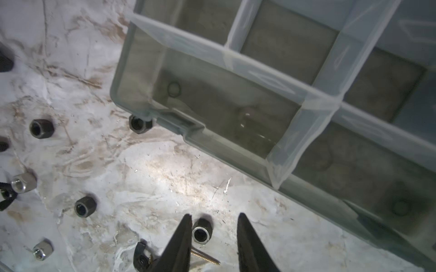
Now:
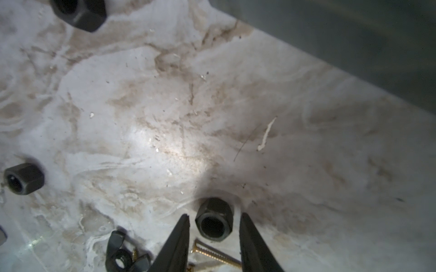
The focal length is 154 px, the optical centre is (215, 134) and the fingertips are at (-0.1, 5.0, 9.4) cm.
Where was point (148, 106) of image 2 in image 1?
[168, 168]
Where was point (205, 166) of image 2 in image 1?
[197, 201]
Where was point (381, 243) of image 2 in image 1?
[288, 243]
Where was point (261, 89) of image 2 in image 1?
[224, 164]
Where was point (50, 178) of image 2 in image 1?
[100, 207]
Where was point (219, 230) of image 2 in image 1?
[204, 238]
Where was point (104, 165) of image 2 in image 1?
[138, 199]
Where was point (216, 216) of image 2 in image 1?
[202, 229]
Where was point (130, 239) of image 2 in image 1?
[148, 248]
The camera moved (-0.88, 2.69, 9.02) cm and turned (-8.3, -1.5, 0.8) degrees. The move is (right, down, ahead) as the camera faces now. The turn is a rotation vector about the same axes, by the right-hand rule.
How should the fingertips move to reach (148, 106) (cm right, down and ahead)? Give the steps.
Same point in image 1: (168, 168)
Lens distortion: small, but non-square pixels can throw off triangulation
Estimated depth: about 9.1 cm
Right of the camera = (x - centre x) * depth / focal length = (148 - 215) * 9.1 / 154 = -4.0 cm
Down from the camera = (y - centre y) * depth / focal length = (106 - 134) * 9.1 / 154 = -1.7 cm
From the fingertips = (right, down, depth) - fingertips = (-4.0, -1.7, 9.1) - (-0.1, 5.0, 9.4) = (-3.9, -6.7, -0.3) cm
Between the fingers? no
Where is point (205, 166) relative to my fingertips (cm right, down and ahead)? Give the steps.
Same point in image 1: (197, 201)
Lens distortion: small, but non-square pixels can throw off triangulation
Estimated depth: about 9.5 cm
Right of the camera = (x - centre x) * depth / focal length = (205 - 215) * 9.5 / 154 = -0.6 cm
Down from the camera = (y - centre y) * depth / focal length = (166 - 134) * 9.5 / 154 = 2.0 cm
From the fingertips = (right, down, depth) - fingertips = (-0.6, 2.0, 9.5) - (-0.1, 5.0, 9.4) = (-0.5, -3.0, 0.1) cm
Between the fingers? no
